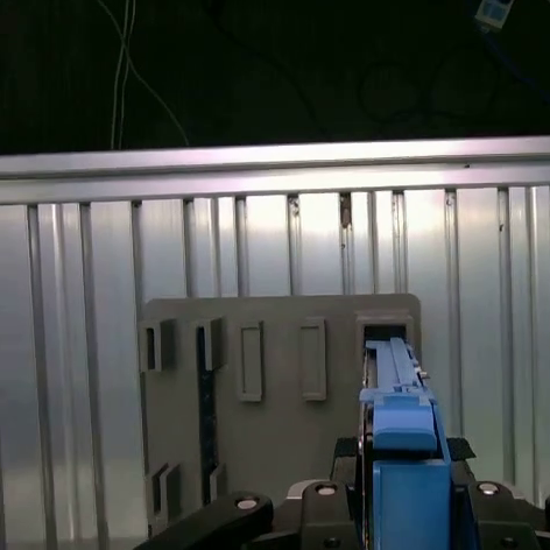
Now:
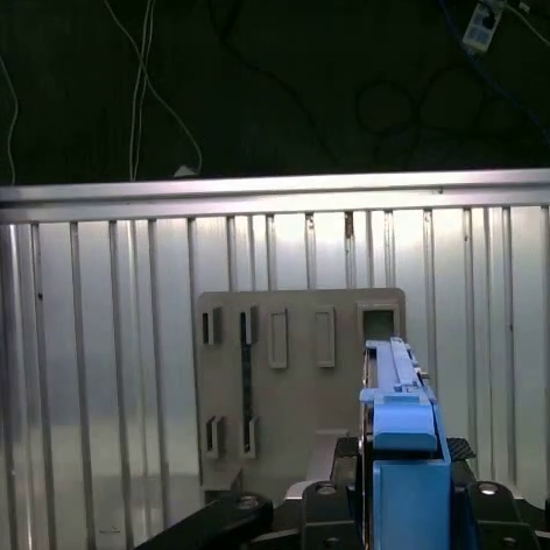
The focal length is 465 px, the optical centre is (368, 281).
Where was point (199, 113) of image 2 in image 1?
[186, 99]
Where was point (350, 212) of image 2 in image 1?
[347, 193]
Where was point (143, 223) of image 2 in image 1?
[74, 208]
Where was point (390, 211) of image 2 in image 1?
[401, 192]
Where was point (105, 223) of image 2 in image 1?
[22, 208]
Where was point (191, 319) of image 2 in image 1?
[137, 339]
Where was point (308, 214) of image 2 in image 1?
[291, 196]
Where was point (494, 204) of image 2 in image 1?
[539, 182]
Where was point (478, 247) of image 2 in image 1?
[517, 240]
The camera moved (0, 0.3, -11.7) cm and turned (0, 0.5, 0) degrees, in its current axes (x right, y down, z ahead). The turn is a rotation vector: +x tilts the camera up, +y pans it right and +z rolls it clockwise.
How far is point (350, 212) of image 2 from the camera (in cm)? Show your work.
In image 1: (347, 193)
Lens distortion: small
Corrected for the turn = (347, 193) rotated by (0, -0.5, 0) degrees = (343, 193)
Parallax in y = 193 - 212 = -19 px
Pixels from centre = 193 - 281 = -88 px
Depth = (focal length · move down - pixels from centre · move ahead) / parallax = (465 · 0.3 - (-88) · (-11.7)) / (-19) = (139.5 - 1029.6) / (-19) = -890.1 / (-19) = 46.8 cm
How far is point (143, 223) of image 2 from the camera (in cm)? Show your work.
In image 1: (74, 208)
Lens distortion: small
Corrected for the turn = (74, 208) rotated by (0, -0.5, 0) degrees = (68, 208)
Parallax in x = 68 - 143 = -75 px
Pixels from centre = 68 - 368 = -300 px
Depth = (focal length · move right - pixels from centre · move ahead) / parallax = (465 · 0 - (-300) · (-11.7)) / (-75) = (0 - 3510) / (-75) = -3510 / (-75) = 46.8 cm
